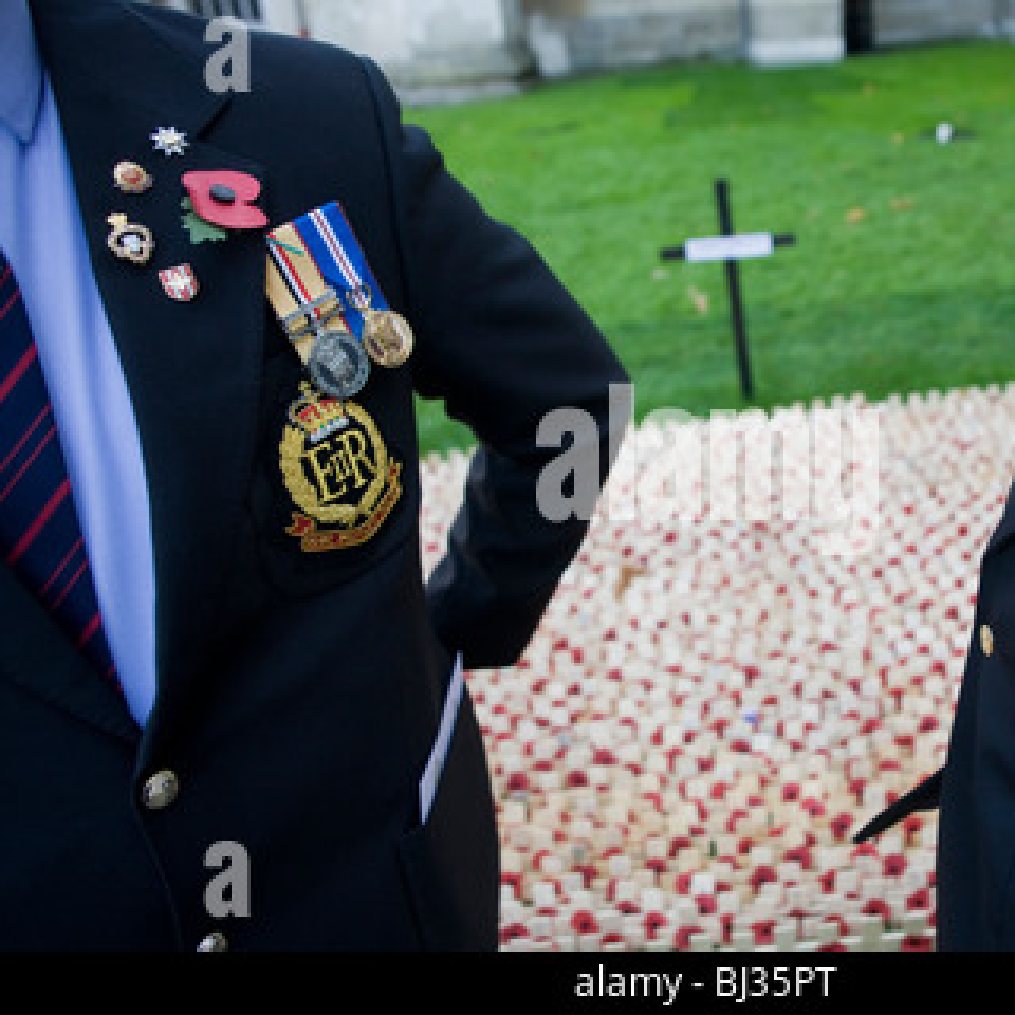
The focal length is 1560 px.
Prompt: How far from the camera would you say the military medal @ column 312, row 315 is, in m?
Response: 0.803 meters

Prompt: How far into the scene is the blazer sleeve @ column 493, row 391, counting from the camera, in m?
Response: 0.919 meters

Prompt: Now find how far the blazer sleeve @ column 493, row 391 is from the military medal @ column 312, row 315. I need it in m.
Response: 0.142 meters

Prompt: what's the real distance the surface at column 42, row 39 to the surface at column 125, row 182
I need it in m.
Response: 0.080 meters

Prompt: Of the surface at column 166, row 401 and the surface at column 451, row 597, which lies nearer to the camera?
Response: the surface at column 166, row 401

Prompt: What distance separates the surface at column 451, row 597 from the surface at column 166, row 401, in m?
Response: 0.322 meters

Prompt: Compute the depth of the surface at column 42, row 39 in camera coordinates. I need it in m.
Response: 0.759 meters

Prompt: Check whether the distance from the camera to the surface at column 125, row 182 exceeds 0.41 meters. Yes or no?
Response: yes

